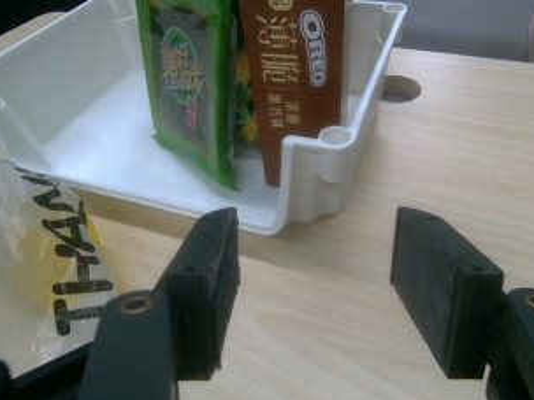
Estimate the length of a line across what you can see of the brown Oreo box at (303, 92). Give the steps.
True span ≈ 5.1 cm
Edge pixels: (253, 92), (339, 92)
Span in the image = 339 − 253 = 86 px
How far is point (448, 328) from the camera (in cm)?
7.4
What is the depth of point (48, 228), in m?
0.187
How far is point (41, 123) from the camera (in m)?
0.335
